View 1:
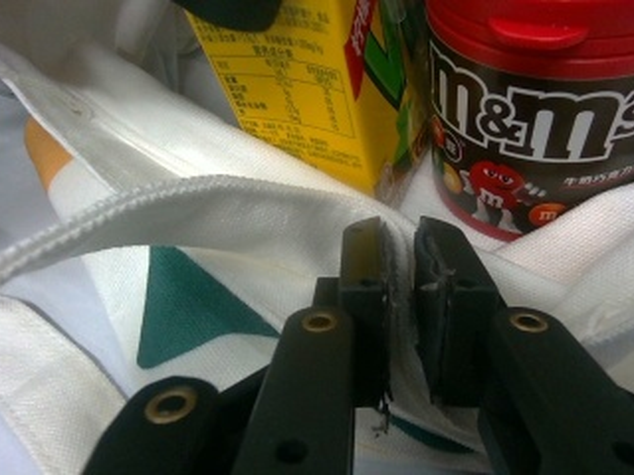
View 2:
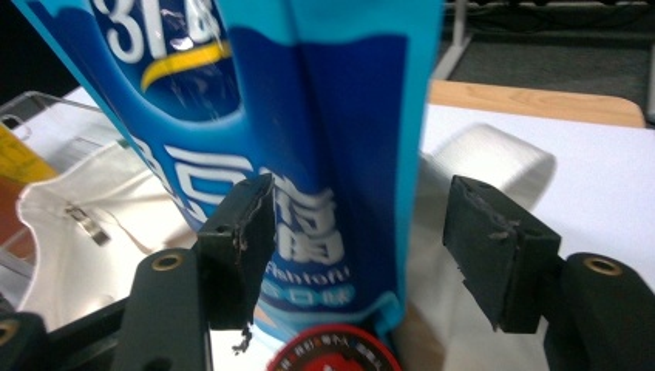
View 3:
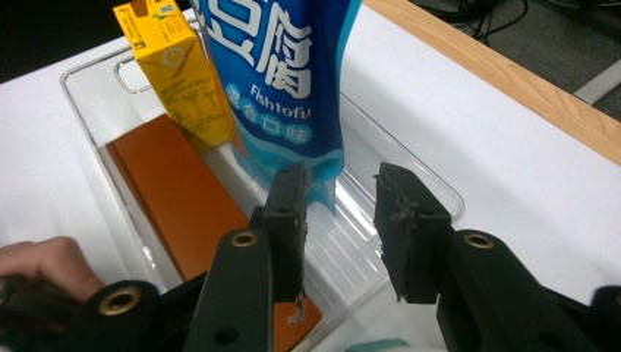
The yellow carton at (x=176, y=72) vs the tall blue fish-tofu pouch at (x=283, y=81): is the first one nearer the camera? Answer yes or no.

No.

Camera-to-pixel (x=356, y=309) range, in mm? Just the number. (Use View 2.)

153

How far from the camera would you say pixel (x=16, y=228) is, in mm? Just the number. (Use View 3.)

256

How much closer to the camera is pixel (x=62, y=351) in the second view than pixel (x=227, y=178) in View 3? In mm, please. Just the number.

215

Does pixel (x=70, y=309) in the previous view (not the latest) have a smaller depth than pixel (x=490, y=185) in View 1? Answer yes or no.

No.

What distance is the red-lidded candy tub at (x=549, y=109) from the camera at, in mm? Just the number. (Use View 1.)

86

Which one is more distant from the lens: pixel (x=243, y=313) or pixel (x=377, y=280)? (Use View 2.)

pixel (x=377, y=280)

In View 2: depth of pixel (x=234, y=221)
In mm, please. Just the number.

74

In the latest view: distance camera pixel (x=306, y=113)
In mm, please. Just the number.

155

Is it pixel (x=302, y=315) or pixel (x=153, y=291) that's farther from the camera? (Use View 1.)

pixel (x=153, y=291)

